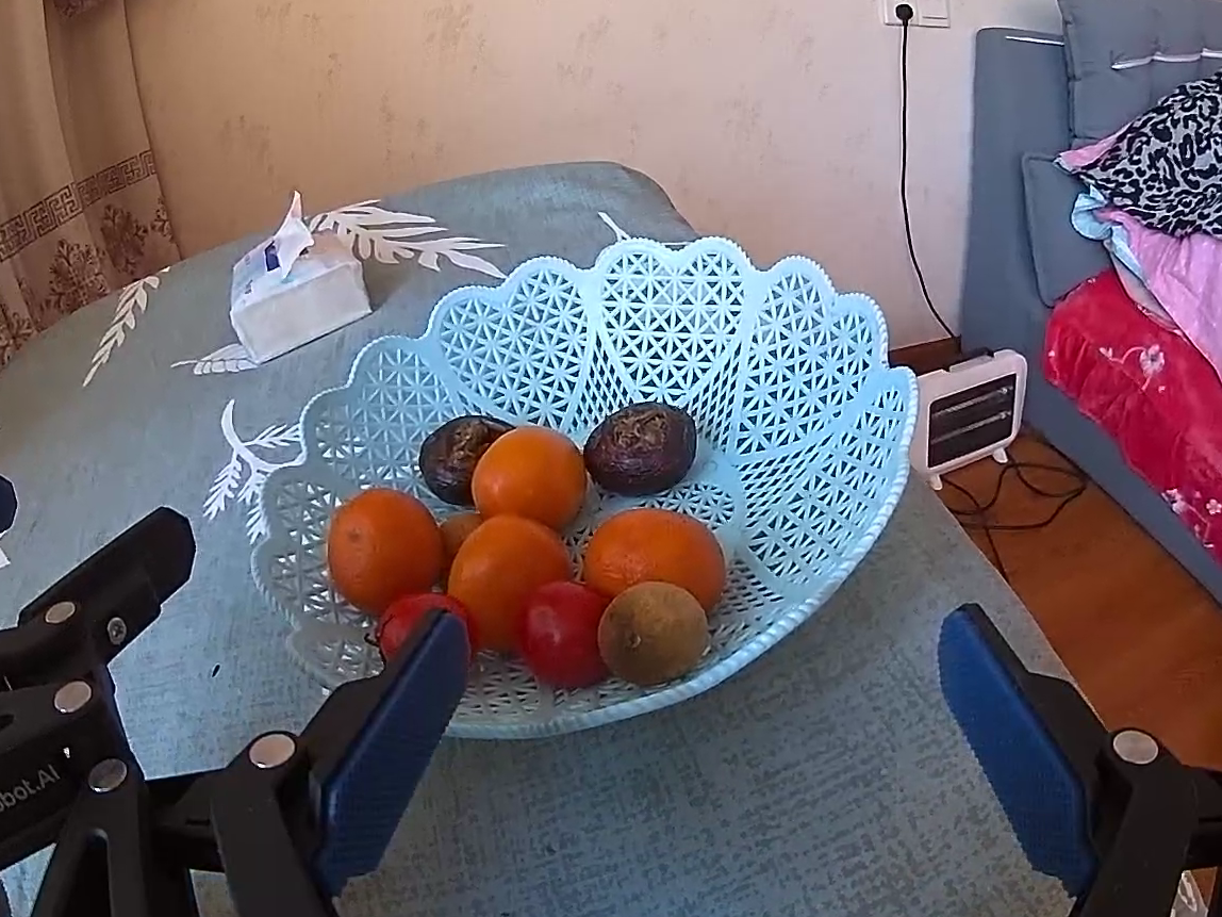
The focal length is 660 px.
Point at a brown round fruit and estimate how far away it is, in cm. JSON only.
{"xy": [654, 632], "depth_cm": 14.7}
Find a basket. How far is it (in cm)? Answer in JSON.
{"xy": [790, 391], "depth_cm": 23.8}
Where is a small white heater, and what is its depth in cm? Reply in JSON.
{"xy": [968, 406], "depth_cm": 123.9}
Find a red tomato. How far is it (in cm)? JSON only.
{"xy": [559, 617], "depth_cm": 16.1}
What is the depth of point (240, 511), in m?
0.253
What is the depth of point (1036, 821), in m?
0.067
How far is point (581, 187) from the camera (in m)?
0.520
